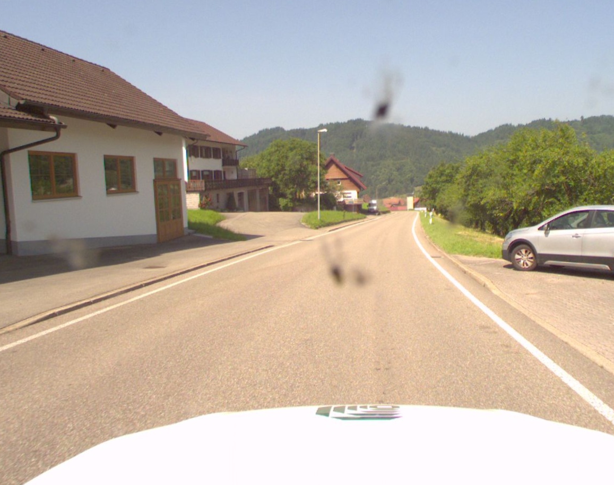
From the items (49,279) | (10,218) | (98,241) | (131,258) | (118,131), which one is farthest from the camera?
(118,131)

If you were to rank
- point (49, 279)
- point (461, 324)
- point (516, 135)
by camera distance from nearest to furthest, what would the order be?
point (461, 324), point (49, 279), point (516, 135)

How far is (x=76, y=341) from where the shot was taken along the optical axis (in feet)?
22.0

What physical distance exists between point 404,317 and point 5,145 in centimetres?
1304

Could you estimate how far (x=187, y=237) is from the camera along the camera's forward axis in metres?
26.5

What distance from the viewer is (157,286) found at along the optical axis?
11.4m

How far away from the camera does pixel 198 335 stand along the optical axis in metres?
6.74

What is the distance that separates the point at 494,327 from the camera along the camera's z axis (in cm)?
658

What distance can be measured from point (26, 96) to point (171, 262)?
5964 mm

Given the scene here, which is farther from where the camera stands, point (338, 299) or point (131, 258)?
point (131, 258)

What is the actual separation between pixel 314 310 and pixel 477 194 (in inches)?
859

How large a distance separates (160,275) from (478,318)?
8.06 m

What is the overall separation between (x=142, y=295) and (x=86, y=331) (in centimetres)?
306

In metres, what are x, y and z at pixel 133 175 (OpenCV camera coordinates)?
(-7.14, -2.83, 22.22)

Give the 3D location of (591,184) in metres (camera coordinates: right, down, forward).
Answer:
(13.01, -2.59, 22.23)

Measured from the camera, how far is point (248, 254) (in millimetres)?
19114

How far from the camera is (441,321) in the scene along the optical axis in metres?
7.07

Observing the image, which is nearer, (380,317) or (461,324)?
(461,324)

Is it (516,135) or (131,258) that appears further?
(516,135)

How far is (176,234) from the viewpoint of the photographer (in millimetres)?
25944

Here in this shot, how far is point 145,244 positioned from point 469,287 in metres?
16.2

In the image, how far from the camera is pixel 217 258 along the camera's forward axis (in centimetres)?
1693

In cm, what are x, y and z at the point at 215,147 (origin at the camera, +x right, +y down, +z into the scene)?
(-1076, -1146, 6288)
